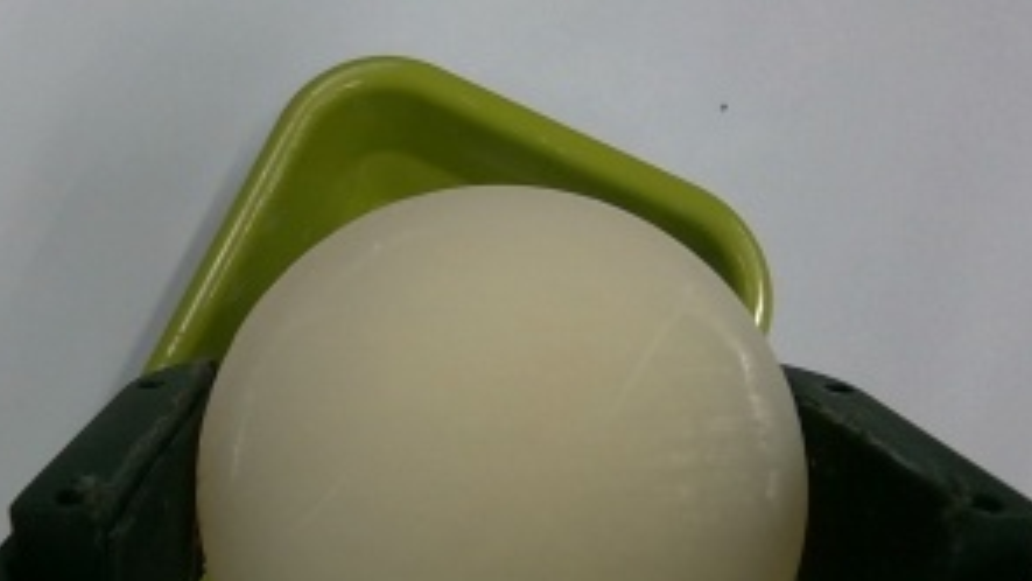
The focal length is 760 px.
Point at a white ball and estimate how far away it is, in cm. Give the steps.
Pixel: (505, 474)
Opposite edges: (201, 481), (802, 481)
Apparent span = 802 − 201 = 601 px
True span ≈ 6.4 cm
Distance from the camera = focal length × true span / apparent span = 760 × 6.4 / 601 = 8.1 cm
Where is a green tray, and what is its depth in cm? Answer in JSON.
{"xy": [386, 134], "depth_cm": 14.9}
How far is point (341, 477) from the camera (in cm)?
7.7
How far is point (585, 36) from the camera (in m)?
0.175
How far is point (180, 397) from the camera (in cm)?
8.4
